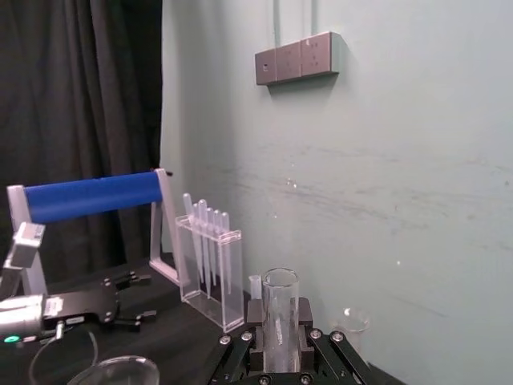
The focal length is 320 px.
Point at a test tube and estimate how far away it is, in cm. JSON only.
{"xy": [280, 281], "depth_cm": 15.3}
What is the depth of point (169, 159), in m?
1.503
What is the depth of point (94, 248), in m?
1.125
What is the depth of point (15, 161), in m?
1.075
